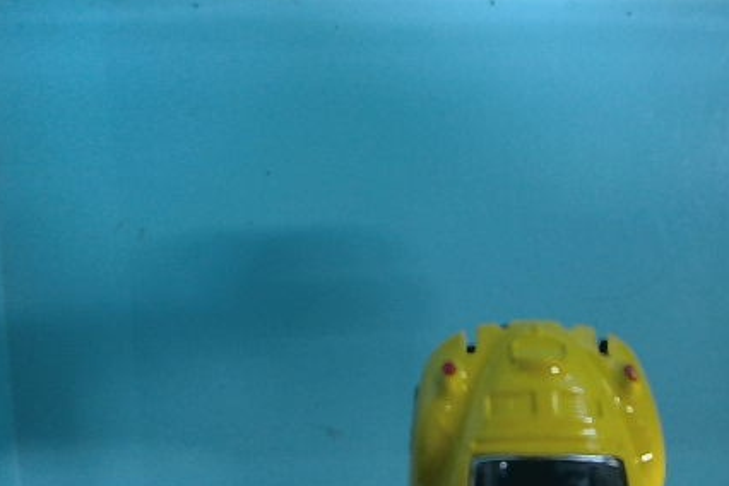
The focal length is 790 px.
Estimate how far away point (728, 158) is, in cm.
22.6
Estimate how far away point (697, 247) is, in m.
0.23
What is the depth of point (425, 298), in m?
0.23
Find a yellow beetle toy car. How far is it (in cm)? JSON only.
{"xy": [536, 480], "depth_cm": 12.0}
